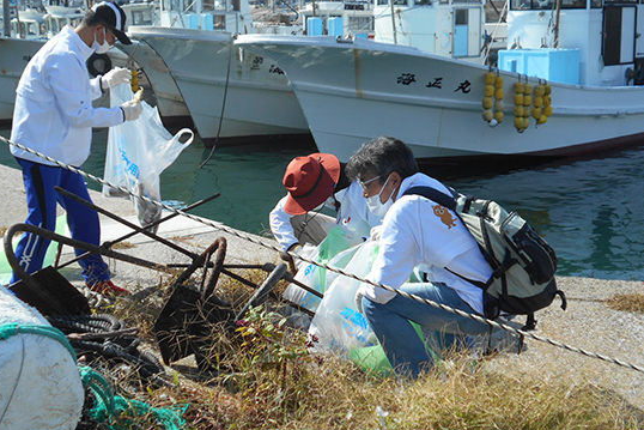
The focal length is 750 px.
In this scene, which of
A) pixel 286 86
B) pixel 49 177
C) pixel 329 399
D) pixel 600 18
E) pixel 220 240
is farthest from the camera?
pixel 286 86

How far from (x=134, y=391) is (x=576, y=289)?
2999mm

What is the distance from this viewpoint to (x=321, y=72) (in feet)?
38.9

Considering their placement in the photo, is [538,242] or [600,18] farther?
[600,18]

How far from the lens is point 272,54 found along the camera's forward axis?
38.8ft

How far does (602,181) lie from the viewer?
472 inches

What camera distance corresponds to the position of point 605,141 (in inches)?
545

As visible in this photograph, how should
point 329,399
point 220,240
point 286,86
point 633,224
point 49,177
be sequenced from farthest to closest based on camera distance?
1. point 286,86
2. point 633,224
3. point 49,177
4. point 220,240
5. point 329,399

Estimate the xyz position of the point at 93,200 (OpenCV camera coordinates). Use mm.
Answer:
(-2144, -135, 7020)

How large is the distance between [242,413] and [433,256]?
1.00m

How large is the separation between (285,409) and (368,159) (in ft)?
3.80

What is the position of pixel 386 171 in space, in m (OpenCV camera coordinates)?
(0.28, -0.19, 3.29)

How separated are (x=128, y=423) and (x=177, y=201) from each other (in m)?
9.32

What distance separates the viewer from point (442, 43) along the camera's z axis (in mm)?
14883

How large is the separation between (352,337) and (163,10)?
17857mm

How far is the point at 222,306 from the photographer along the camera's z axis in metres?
3.36

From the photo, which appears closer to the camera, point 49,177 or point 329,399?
point 329,399

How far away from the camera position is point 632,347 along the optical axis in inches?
148

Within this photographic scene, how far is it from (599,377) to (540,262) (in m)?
0.81

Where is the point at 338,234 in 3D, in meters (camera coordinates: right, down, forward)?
(0.09, 0.10, 4.09)

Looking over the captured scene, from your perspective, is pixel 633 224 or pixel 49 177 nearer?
pixel 49 177

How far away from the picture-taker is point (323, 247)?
13.4 ft

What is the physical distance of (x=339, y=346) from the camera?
3421 mm
